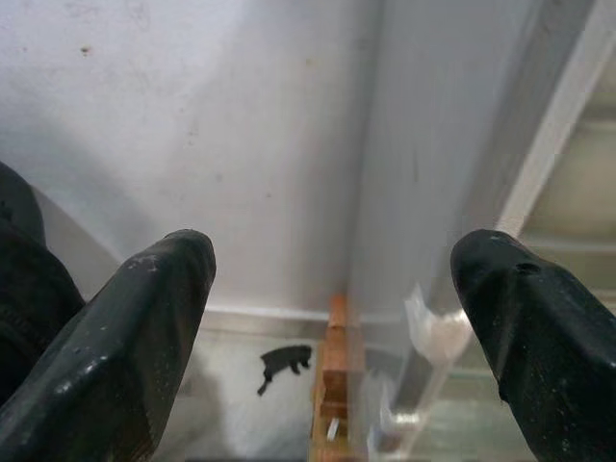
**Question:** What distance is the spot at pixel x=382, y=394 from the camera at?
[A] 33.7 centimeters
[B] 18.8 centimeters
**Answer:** A

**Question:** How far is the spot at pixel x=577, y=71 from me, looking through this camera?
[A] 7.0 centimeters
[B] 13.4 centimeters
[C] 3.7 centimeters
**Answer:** B

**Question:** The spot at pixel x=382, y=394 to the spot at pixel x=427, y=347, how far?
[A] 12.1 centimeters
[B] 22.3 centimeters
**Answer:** A

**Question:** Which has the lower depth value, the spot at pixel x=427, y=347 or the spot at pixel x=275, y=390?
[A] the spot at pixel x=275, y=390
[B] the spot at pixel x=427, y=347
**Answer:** B

